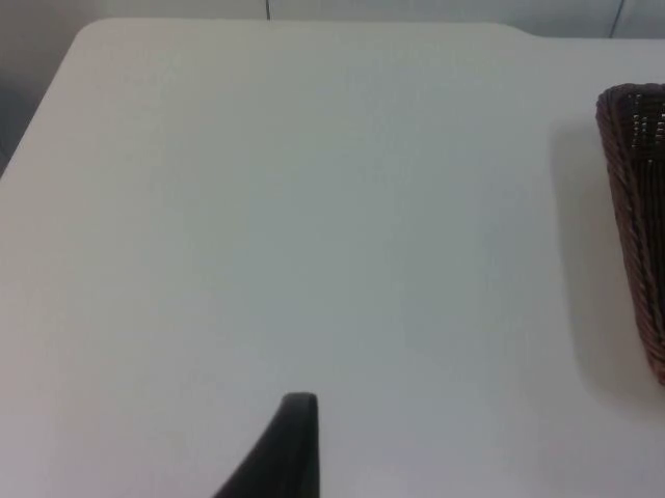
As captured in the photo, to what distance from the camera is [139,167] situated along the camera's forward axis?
57.7 cm

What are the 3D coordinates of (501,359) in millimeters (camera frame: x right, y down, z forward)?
(117, 70, 453)

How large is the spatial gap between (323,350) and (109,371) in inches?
5.84

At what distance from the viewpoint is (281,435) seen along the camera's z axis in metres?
0.126

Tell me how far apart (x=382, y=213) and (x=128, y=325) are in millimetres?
224

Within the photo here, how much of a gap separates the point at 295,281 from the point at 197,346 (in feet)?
0.294

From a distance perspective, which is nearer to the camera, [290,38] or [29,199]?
[29,199]

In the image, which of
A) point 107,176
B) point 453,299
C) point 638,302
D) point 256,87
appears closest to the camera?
point 638,302

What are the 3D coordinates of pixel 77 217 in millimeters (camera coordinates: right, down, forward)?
(-216, -36, 536)

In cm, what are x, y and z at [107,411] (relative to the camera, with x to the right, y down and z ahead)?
(-15.1, 10.0, 42.4)

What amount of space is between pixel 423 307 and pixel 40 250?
0.307 metres

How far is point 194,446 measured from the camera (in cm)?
40.9

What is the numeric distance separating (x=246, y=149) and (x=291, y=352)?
226mm

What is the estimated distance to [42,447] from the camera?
407 millimetres

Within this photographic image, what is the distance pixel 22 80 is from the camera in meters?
0.806

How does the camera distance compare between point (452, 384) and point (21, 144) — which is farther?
point (21, 144)

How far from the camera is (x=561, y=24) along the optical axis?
0.747 meters

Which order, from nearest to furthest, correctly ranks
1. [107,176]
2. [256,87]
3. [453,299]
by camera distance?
1. [453,299]
2. [107,176]
3. [256,87]

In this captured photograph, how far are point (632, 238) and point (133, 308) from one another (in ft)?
1.182

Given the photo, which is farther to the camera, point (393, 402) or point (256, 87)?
point (256, 87)

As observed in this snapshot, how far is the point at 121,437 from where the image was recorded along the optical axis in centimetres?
41.2

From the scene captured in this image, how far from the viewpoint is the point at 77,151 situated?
0.589m

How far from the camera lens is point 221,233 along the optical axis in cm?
52.6
